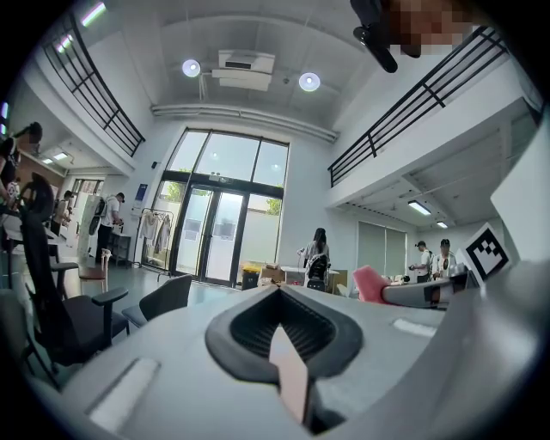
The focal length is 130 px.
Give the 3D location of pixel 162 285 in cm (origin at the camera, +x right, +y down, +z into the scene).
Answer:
(-65.3, 36.6, 56.3)

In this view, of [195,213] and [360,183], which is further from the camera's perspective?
[195,213]

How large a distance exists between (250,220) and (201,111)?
11.614ft

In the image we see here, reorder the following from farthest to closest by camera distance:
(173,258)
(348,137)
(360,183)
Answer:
(348,137), (173,258), (360,183)

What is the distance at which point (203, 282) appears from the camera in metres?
2.61

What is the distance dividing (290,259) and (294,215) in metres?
1.06

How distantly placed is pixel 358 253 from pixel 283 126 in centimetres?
434.2

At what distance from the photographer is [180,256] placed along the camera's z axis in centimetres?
262.3

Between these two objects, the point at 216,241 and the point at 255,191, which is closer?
the point at 216,241

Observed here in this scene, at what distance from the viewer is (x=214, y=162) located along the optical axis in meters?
3.20

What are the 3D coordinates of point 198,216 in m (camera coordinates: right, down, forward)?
(-1.896, -0.127, 2.873)

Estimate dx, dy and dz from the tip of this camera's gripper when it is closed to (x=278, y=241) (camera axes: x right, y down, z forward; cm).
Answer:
(2.7, 41.5, 294.6)

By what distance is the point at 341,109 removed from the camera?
8.993ft

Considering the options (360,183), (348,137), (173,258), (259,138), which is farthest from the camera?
(259,138)

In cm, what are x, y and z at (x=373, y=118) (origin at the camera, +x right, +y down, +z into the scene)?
(209.2, -225.5, 197.0)

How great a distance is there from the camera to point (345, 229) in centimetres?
331.3

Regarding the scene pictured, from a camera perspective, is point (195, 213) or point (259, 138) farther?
point (259, 138)

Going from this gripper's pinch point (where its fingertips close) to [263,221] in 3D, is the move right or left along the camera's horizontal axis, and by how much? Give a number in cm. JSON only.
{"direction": "left", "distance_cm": 33.2}

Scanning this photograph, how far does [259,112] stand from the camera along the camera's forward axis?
2935mm

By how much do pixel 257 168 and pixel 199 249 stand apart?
2.53 metres

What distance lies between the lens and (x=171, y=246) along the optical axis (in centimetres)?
255.5

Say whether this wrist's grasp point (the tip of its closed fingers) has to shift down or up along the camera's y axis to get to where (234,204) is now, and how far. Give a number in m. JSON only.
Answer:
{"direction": "up", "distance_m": 0.502}

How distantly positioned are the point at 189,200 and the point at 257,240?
6.523 feet

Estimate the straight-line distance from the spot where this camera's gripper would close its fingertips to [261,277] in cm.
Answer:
249.7

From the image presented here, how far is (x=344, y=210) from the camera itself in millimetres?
3352

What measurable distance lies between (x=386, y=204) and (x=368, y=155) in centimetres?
161.6

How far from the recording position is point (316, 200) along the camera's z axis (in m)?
3.29
